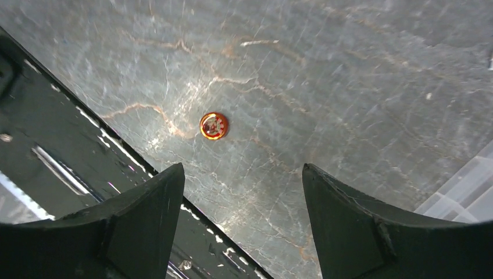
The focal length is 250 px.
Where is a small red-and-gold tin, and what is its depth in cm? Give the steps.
Pixel: (214, 120)
Edges: (200, 126), (228, 126)
Size in pixels = 228 − 200 = 28 px
Real size ≈ 2.6 cm
Depth = focal length × real size / size in pixels = 250 × 2.6 / 28 = 23.2 cm
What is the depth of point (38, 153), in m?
0.262
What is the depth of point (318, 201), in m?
0.119
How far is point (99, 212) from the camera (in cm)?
7.7
